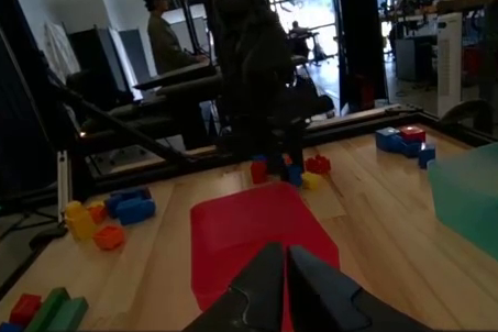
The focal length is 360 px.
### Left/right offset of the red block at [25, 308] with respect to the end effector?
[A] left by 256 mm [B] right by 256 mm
[A]

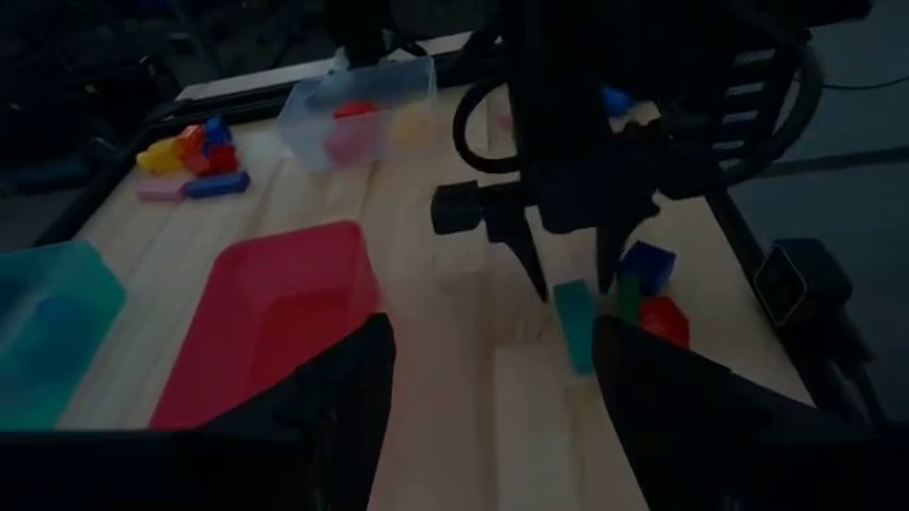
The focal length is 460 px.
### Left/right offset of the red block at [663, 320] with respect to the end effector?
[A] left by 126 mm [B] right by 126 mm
[B]

